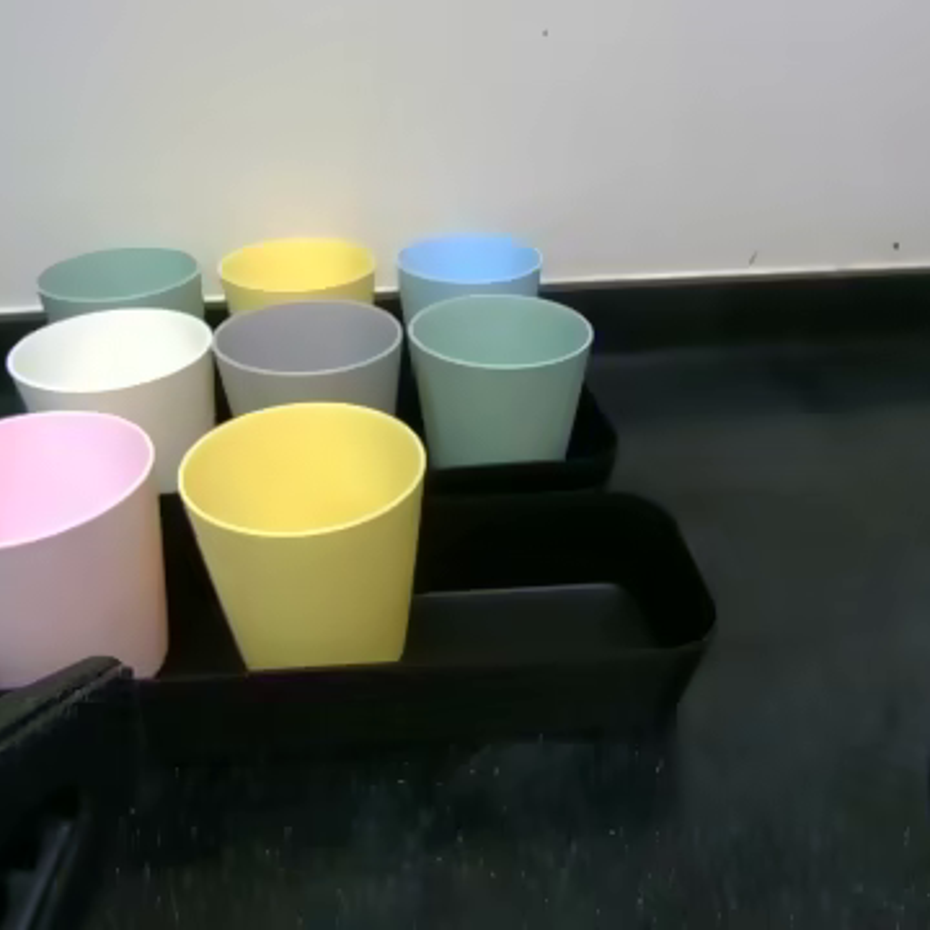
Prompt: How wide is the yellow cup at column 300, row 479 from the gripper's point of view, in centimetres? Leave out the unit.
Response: 6.3

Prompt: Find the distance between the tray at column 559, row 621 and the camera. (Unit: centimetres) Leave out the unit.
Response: 32.8

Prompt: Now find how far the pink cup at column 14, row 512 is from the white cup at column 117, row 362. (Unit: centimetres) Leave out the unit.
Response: 9.9

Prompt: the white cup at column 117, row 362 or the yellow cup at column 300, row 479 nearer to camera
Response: yellow cup

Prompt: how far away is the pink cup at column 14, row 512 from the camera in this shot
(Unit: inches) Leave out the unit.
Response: 11.1

